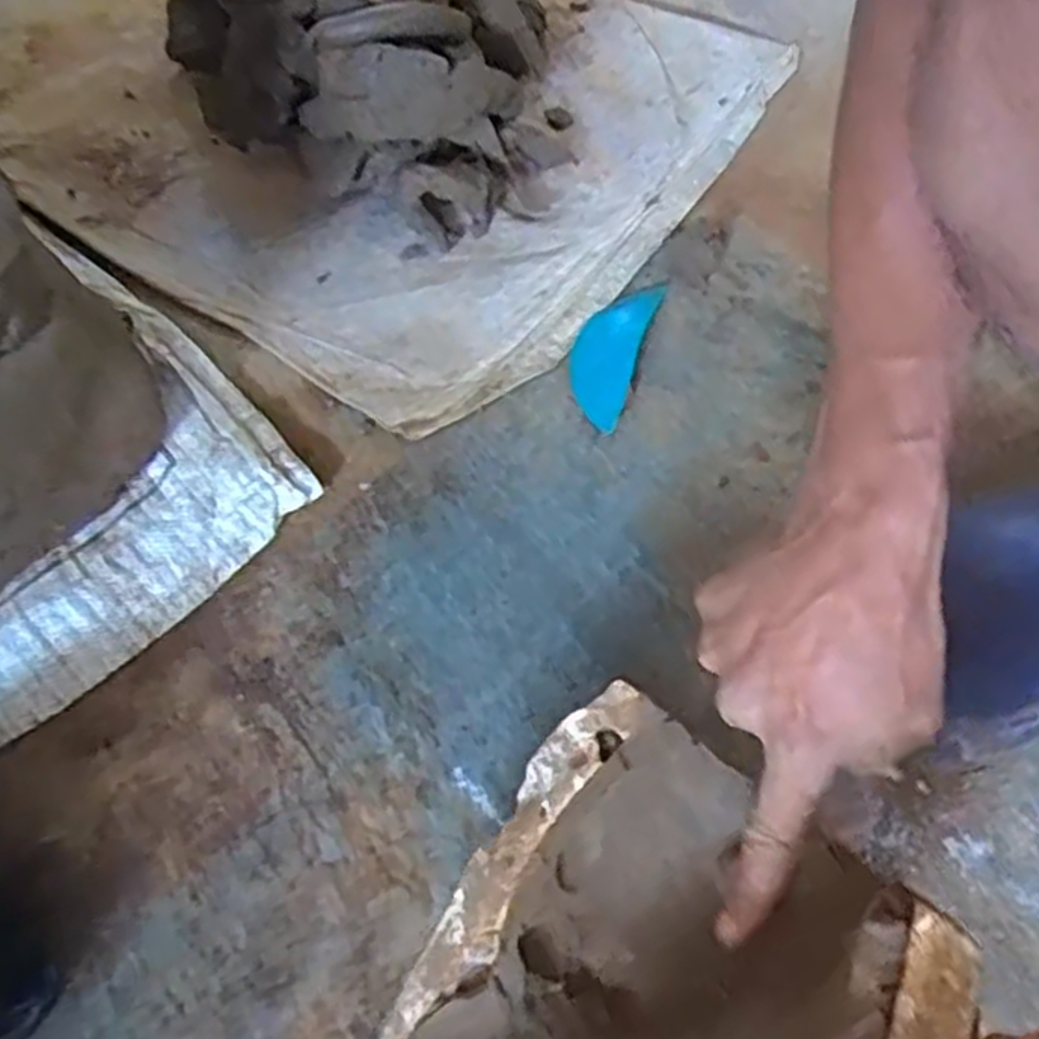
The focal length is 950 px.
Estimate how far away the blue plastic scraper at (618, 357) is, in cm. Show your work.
Edges: (658, 284), (604, 434)
True size ~ 10.3 cm
Size in the image = sqrt((658 - 604)**2 + (434 - 284)**2) = 159 px
Depth = focal length * true size / size in the image = 950 * 10.3 / 159 = 61.5 cm
